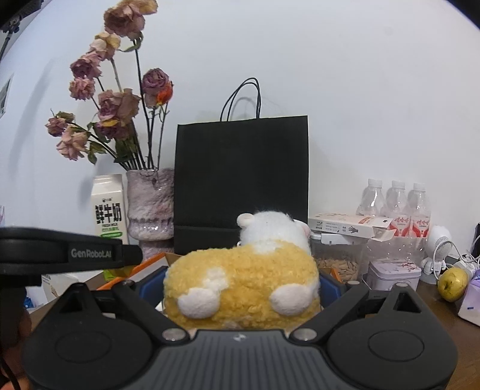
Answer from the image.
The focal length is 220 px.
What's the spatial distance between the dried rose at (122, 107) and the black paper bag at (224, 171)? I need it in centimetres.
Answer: 22.3 cm
